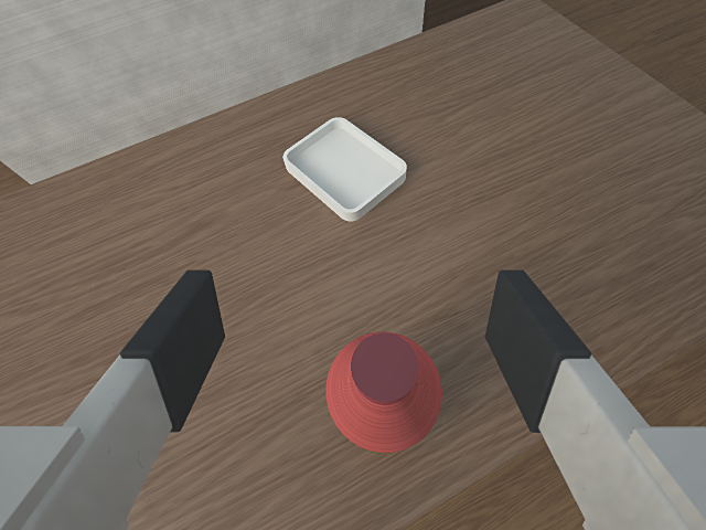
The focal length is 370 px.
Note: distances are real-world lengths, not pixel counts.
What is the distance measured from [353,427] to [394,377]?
0.06 meters

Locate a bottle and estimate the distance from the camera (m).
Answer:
(384, 383), 0.161 m

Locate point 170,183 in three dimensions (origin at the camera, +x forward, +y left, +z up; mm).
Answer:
(486, 240, 107)

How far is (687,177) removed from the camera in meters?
0.44

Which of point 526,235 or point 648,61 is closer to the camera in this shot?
point 526,235

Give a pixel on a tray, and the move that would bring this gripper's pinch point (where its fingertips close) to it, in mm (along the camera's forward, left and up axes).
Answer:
(345,168), offset (377, 10, 135)

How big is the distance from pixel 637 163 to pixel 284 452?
0.52 meters

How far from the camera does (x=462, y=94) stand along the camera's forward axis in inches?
20.76

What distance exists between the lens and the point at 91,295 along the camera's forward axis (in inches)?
16.45

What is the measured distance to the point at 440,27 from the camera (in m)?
0.60

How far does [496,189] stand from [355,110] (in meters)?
0.23

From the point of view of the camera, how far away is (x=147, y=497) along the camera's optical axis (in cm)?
32.2

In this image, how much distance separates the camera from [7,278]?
1.428 feet

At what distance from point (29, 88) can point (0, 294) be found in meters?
0.47

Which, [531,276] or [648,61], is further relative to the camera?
[648,61]

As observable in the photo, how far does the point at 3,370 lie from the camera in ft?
1.26

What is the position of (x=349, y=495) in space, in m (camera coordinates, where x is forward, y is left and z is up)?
(0.313, 0.003, -0.195)

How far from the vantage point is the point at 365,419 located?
0.19m
